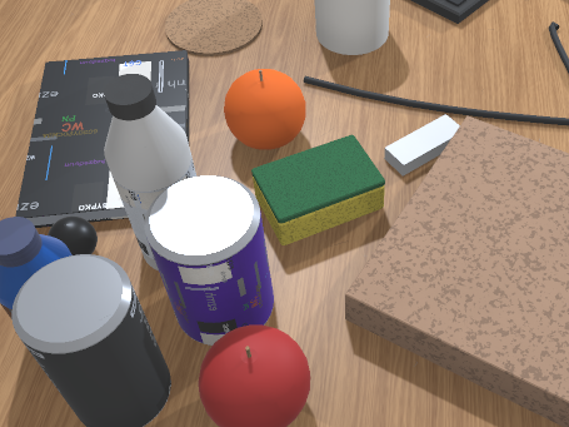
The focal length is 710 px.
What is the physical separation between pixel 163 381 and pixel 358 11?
400 mm

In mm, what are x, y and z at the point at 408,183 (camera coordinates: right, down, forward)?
(108, -26, 613)

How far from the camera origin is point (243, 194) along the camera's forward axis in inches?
18.55

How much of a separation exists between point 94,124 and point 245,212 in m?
0.26

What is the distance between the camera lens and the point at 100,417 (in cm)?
46.3

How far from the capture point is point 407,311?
49.1cm

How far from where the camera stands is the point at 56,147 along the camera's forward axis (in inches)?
25.57

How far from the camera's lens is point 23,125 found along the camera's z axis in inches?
27.24

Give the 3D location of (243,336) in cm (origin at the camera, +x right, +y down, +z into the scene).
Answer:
(-2.6, 7.8, 45.6)

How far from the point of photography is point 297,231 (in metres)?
0.57

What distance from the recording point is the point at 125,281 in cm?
42.2

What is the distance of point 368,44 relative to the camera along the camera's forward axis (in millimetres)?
722

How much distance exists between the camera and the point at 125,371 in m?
0.43

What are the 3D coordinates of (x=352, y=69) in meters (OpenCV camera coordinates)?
(0.068, -0.145, 0.715)
